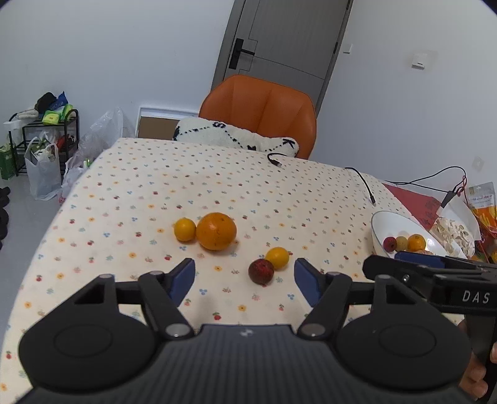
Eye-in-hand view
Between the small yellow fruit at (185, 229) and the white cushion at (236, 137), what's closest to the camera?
the small yellow fruit

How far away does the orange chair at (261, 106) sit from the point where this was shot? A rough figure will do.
91 cm

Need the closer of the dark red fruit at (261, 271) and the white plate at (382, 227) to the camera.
the dark red fruit

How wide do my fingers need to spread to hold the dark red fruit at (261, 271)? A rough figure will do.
3 cm

